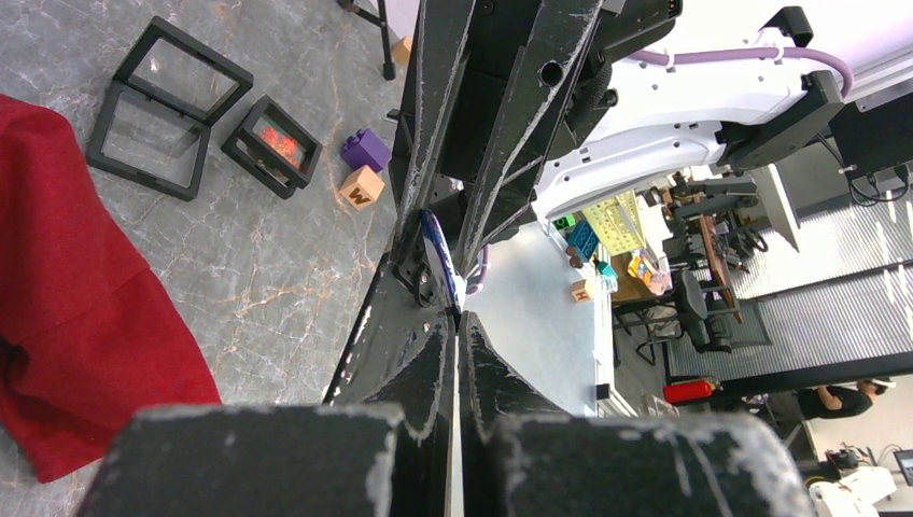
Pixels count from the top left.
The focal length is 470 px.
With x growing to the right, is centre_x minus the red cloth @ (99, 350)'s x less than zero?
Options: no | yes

no

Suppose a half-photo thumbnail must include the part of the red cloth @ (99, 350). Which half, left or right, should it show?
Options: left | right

left

